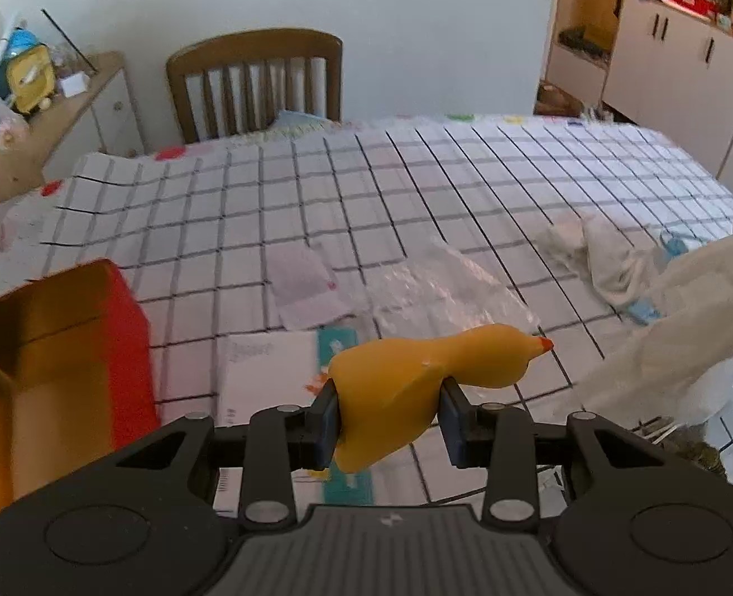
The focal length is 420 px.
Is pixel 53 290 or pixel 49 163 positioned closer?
pixel 53 290

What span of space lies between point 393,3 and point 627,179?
86.8 centimetres

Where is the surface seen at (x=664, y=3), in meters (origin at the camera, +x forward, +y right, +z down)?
(1.423, 1.620, -1.630)

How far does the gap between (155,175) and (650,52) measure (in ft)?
8.392

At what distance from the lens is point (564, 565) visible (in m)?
0.045

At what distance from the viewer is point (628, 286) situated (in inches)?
11.85

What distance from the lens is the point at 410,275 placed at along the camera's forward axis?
1.061ft

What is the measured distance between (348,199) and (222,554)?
368 mm

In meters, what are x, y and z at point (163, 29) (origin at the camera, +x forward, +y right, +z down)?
(0.823, -0.538, -0.685)

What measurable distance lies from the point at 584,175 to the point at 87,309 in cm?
52.8

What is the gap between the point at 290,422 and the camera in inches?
3.95

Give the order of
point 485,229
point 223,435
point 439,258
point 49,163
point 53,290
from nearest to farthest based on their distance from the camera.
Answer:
1. point 223,435
2. point 53,290
3. point 439,258
4. point 485,229
5. point 49,163

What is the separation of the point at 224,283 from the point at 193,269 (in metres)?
0.037

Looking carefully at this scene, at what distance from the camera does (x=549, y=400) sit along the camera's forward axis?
9.73 inches

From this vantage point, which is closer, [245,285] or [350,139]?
[245,285]

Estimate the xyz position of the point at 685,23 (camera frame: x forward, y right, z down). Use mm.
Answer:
(1350, 1662, -1453)

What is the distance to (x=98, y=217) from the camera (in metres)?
0.382

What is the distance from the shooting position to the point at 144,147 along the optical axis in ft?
3.411

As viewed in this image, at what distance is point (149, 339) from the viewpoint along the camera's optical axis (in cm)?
28.0

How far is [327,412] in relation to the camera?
112 millimetres

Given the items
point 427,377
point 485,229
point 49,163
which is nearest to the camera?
point 427,377

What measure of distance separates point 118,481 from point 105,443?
0.223 m

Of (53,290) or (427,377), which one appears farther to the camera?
(53,290)
